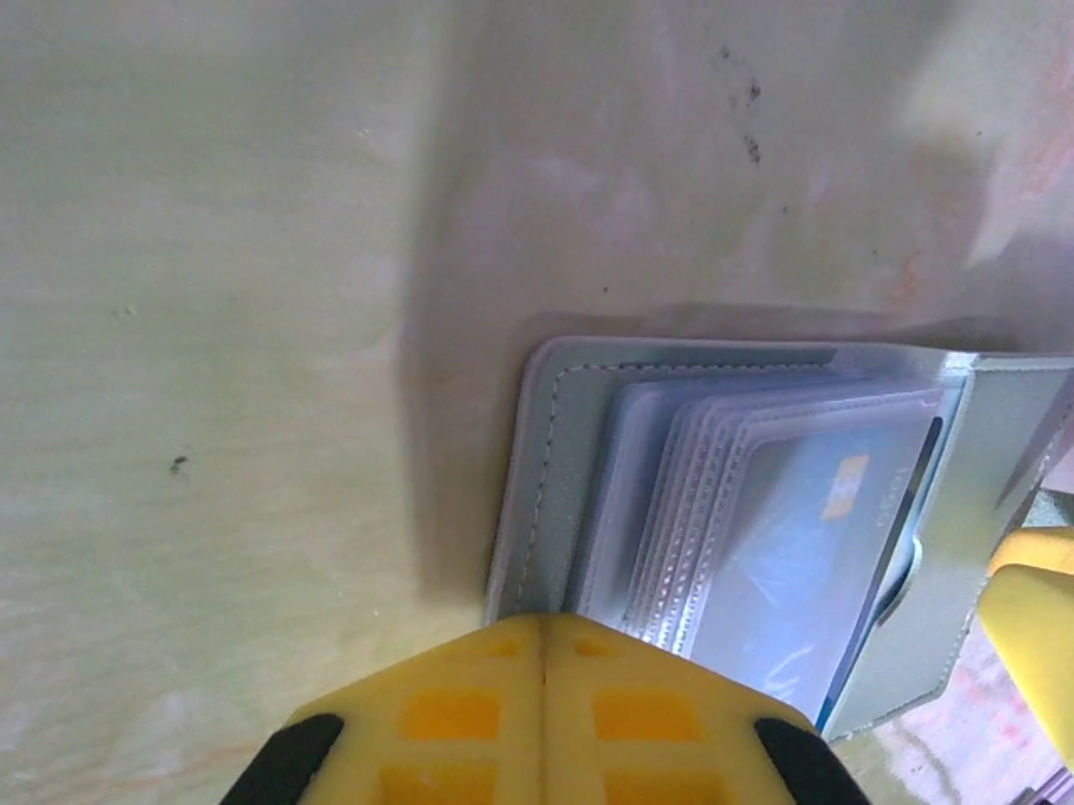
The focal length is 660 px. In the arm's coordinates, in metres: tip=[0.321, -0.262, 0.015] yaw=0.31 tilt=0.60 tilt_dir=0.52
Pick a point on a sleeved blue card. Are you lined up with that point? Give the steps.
Sleeved blue card: pixel (806, 537)
Going straight down, the gripper lands at: (544, 607)
Error right in the picture ≈ 0.042 m
Error up in the picture ≈ 0.003 m
Picture right, in the arm's axes = (cos(yaw), sin(yaw)) = (cos(0.31), sin(0.31)) = (0.952, 0.305)
Picture up, in the arm's axes = (-sin(yaw), cos(yaw)) = (-0.305, 0.952)
Move = error right · picture right + error up · picture up = 0.042 · (0.952, 0.305) + 0.003 · (-0.305, 0.952) = (0.039, 0.016) m
Target = tip + move = (0.321, -0.262) + (0.039, 0.016) = (0.360, -0.246) m
Length of the move = √(0.039² + 0.016²) = 0.042 m
Lined up (within 0.02 m)? 0.042 ≥ 0.02, so no
